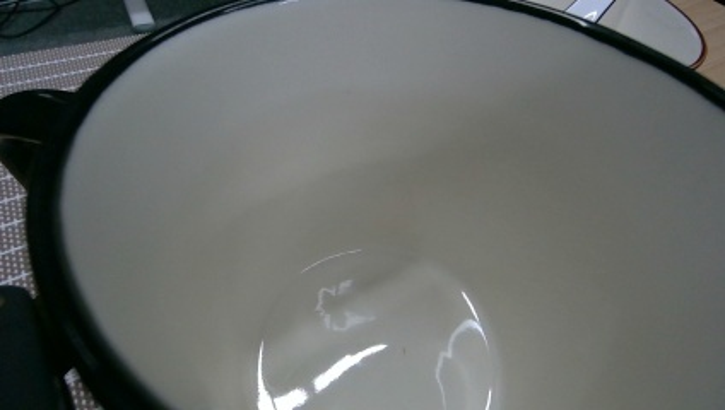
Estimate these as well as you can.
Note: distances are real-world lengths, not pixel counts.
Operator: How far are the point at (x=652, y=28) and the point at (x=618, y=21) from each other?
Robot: Between the point at (x=652, y=28) and the point at (x=618, y=21), the distance is 1.6 centimeters.
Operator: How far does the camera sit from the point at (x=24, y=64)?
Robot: From the lens, the point at (x=24, y=64) is about 19.3 centimeters away.
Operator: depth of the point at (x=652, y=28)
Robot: The point at (x=652, y=28) has a depth from the camera of 17.1 centimeters.
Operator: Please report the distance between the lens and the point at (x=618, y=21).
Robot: From the viewpoint of this photo, the point at (x=618, y=21) is 18.2 centimeters away.
